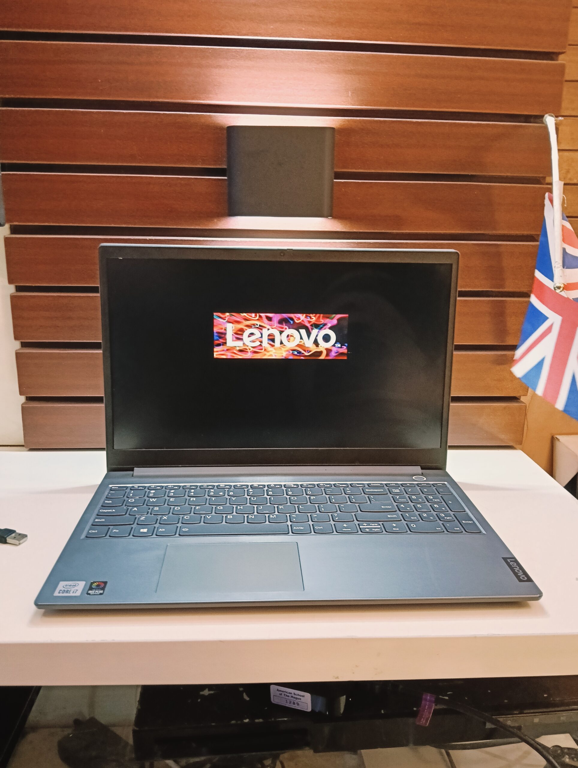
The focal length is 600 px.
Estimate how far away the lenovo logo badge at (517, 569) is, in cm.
46.7
